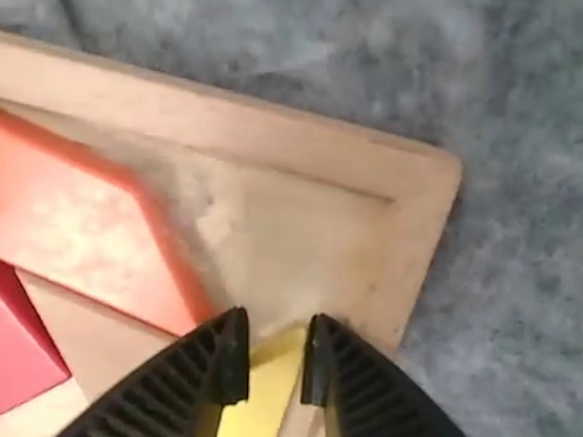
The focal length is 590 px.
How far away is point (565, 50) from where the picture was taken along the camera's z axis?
109 millimetres

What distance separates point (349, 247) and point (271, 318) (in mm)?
23

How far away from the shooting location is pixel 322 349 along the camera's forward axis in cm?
11.3

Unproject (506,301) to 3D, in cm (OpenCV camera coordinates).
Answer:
(4.5, 1.7, 12.6)

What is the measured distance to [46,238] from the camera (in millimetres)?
123

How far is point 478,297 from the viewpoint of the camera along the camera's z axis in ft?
0.41

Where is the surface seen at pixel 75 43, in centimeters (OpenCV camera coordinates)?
(-4.0, -3.2, 11.1)

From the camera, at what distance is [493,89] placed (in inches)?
4.38

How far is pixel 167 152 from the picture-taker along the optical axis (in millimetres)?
119

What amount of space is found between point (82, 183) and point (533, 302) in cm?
9.6

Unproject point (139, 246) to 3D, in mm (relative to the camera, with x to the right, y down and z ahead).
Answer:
(-31, 6, 122)

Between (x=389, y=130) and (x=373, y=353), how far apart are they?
0.04 meters

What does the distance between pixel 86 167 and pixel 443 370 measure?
0.287 ft

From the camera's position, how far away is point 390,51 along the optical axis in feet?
0.36

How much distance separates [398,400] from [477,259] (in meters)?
0.04

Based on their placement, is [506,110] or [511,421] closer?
[506,110]

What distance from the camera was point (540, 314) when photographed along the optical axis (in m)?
0.13

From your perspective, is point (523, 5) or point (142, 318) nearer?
point (523, 5)

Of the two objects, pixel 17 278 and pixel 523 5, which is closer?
pixel 523 5

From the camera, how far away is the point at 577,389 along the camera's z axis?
0.13 metres
